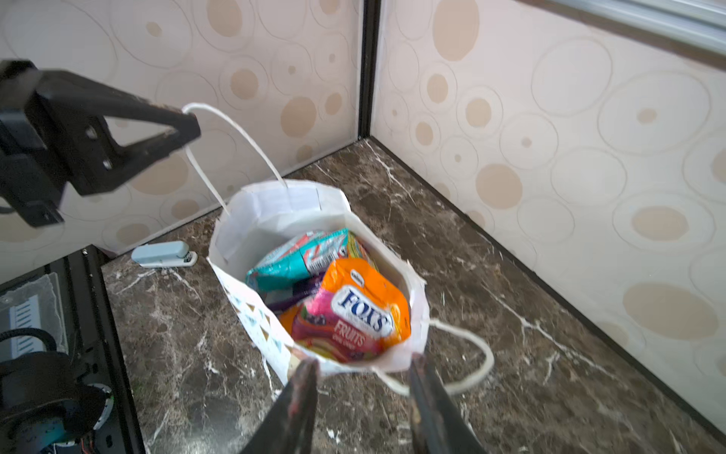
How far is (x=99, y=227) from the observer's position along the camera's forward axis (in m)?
0.53

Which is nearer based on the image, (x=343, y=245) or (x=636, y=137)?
(x=343, y=245)

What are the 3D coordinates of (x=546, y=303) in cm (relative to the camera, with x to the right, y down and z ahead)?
(37.9, 15.2, 52.5)

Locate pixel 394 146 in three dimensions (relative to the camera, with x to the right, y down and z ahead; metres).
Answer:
(0.097, -0.223, 0.778)

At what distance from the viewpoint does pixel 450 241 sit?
0.60m

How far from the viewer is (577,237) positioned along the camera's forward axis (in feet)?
1.61

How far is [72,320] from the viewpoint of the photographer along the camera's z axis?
1.472 ft

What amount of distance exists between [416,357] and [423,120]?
0.64m

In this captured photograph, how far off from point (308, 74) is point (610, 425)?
86.2 centimetres

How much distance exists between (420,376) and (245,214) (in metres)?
0.27

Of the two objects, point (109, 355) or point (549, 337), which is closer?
point (109, 355)

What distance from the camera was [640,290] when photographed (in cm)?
44.6

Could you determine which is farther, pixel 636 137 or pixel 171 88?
pixel 171 88

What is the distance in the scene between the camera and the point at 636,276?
44.1 cm

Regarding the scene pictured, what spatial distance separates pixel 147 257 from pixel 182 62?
1.126 feet

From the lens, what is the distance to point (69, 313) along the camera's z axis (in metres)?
0.46

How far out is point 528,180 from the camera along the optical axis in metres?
0.51

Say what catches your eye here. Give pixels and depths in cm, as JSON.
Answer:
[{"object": "pale blue stapler", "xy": [165, 254], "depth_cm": 48.6}]
